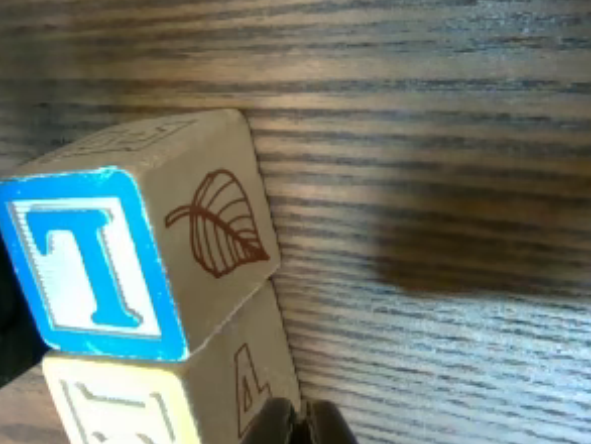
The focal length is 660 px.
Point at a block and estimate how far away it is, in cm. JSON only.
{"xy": [134, 218], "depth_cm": 8.8}
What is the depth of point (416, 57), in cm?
9.5
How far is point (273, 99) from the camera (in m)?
0.108
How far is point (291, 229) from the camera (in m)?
0.116
